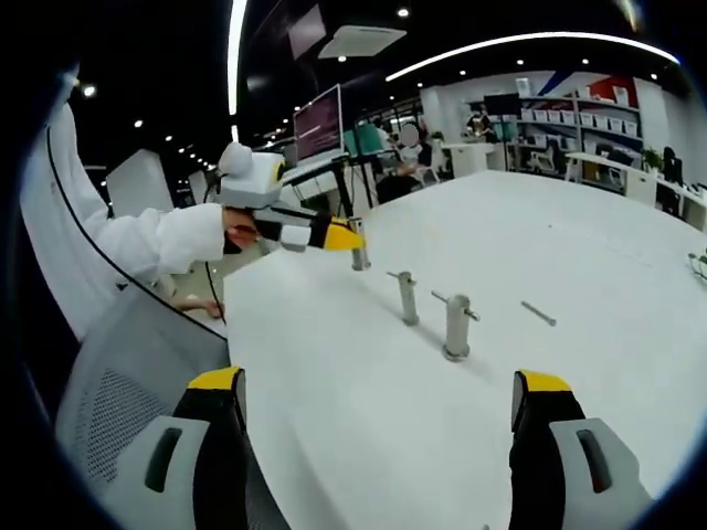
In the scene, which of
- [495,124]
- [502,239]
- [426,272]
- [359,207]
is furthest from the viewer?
[495,124]

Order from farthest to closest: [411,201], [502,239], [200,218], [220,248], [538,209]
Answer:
[411,201]
[538,209]
[502,239]
[220,248]
[200,218]

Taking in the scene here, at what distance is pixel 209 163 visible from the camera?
4077mm

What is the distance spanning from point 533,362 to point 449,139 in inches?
237.77

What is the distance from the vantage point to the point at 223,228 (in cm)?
24.0

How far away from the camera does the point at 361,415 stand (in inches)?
6.80

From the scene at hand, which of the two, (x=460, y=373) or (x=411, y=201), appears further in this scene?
(x=411, y=201)

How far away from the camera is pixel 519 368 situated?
0.17 m

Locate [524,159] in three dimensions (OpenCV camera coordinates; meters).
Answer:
(3.086, -2.204, 3.501)

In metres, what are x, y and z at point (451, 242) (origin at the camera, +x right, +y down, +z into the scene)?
(0.151, -0.052, 0.404)

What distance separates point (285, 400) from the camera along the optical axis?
19.7cm

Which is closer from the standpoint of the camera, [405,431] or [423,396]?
[405,431]

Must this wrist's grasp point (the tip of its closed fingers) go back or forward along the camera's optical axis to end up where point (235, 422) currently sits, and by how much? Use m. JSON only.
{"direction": "back", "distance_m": 0.062}

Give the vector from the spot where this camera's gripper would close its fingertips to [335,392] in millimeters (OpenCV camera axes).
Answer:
(-34, 52, 73)

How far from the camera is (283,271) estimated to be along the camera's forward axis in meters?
0.46

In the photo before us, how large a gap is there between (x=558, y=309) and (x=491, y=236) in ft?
0.70

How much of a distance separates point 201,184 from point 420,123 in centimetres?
540.4

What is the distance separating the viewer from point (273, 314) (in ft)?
1.09

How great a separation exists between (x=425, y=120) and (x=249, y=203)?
6.22 meters

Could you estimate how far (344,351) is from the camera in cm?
24.3

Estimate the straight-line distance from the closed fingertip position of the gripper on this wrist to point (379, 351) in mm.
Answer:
109

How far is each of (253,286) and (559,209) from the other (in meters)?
0.74

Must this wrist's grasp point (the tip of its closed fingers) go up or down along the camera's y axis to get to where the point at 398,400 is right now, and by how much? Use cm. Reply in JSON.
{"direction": "down", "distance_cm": 4.8}

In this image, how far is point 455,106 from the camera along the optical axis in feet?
14.52

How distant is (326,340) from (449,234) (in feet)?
1.00

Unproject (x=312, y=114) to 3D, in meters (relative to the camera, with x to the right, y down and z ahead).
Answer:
(-0.202, -0.575, 0.707)

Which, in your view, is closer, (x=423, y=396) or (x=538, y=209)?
(x=423, y=396)
